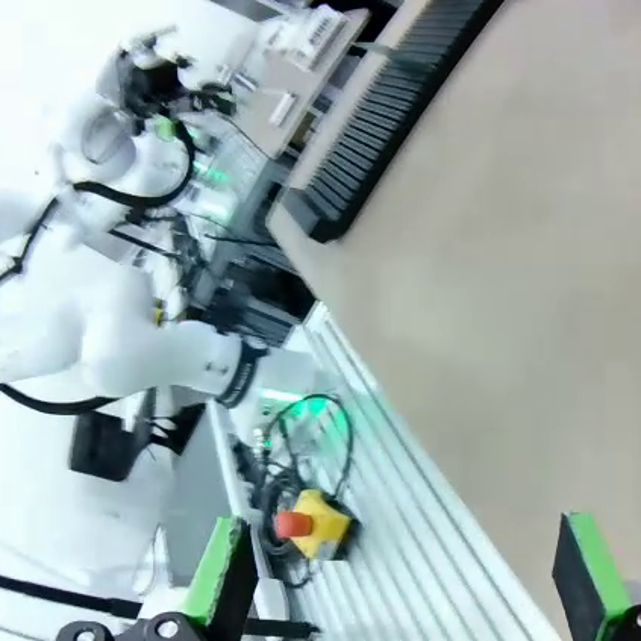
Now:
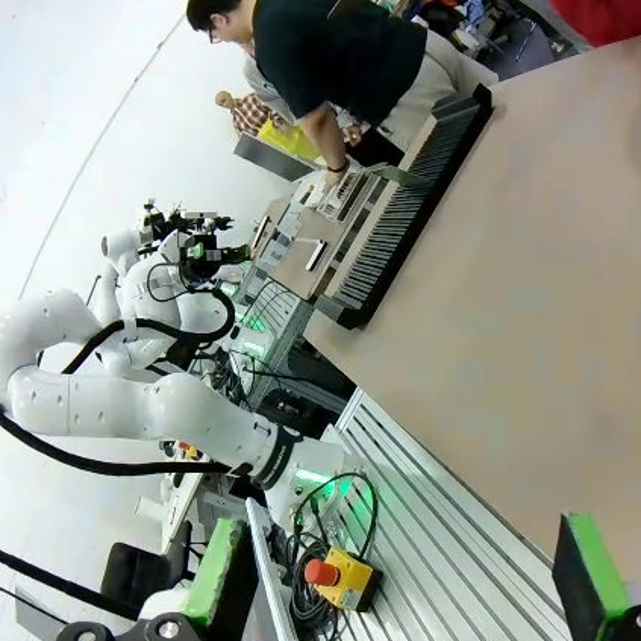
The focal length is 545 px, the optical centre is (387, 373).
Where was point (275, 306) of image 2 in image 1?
[240, 162]
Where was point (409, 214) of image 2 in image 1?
[401, 103]
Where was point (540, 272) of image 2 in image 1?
[579, 244]
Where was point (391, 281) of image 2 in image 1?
[373, 187]
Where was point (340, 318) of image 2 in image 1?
[312, 232]
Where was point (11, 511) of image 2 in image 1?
out of view
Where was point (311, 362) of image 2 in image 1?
hidden
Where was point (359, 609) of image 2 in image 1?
[334, 558]
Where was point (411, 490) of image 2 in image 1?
[391, 430]
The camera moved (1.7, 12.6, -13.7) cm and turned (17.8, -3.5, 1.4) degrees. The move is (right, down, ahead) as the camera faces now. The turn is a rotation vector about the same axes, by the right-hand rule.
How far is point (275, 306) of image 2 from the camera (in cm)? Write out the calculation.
In image 1: (240, 162)
Lens distortion: too large to triangulate
Depth by eye ≈ 240.1 cm
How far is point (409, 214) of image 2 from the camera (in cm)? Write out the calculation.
In image 1: (401, 103)
Lens distortion: too large to triangulate
Depth by eye ≈ 89.0 cm
